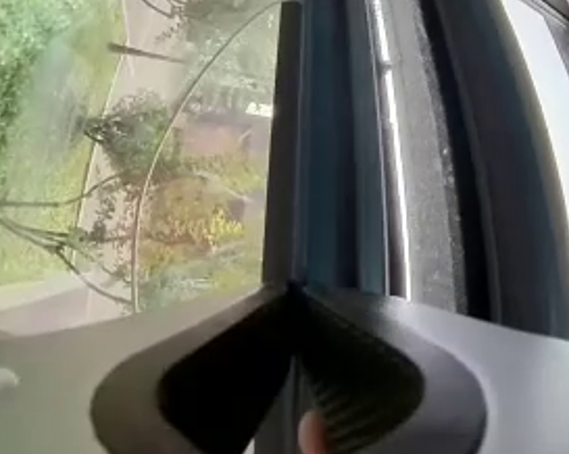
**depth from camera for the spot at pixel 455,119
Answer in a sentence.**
The camera is separated from the spot at pixel 455,119 by 14.8 cm.

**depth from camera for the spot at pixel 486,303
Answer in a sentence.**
The camera is separated from the spot at pixel 486,303 by 14.9 cm.

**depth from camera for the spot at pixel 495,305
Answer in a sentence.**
The camera is separated from the spot at pixel 495,305 by 14.8 cm.

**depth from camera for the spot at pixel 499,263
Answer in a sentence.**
The camera is separated from the spot at pixel 499,263 by 14.2 cm.

